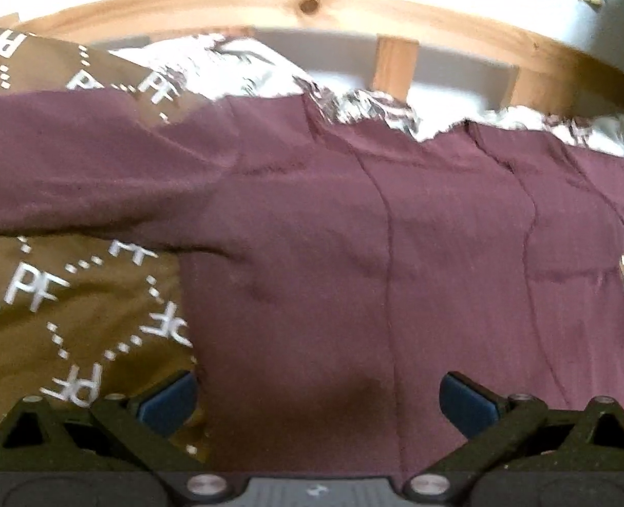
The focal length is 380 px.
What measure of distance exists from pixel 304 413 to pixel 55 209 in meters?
0.188

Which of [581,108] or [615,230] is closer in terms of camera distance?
[615,230]

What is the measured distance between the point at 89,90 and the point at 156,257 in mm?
141

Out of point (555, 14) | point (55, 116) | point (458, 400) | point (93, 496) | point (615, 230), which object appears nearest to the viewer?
point (93, 496)

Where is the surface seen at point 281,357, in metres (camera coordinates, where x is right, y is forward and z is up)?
(-0.018, 0.211, -0.059)

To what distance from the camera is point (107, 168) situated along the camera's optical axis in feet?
0.718

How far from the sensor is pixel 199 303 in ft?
0.741

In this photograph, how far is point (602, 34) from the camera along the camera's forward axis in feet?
1.260

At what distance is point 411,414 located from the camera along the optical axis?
0.197 metres

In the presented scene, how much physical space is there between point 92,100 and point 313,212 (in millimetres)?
183

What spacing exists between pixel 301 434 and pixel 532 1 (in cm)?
56.7

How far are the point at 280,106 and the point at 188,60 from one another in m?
0.104

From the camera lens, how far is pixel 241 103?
315mm

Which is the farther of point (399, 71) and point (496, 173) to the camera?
point (399, 71)

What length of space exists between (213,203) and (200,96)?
0.466 ft

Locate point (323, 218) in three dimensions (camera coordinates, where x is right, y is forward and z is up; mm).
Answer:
(8, 247, 23)

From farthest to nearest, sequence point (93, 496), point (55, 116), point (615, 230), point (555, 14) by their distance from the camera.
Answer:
point (555, 14)
point (615, 230)
point (55, 116)
point (93, 496)

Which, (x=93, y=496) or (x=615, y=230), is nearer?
(x=93, y=496)

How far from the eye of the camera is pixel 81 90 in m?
0.228

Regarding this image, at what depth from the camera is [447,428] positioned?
192 mm

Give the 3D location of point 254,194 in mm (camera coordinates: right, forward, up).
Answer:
(-37, 249, 39)

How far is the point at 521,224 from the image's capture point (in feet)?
0.844

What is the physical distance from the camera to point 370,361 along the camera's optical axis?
214mm
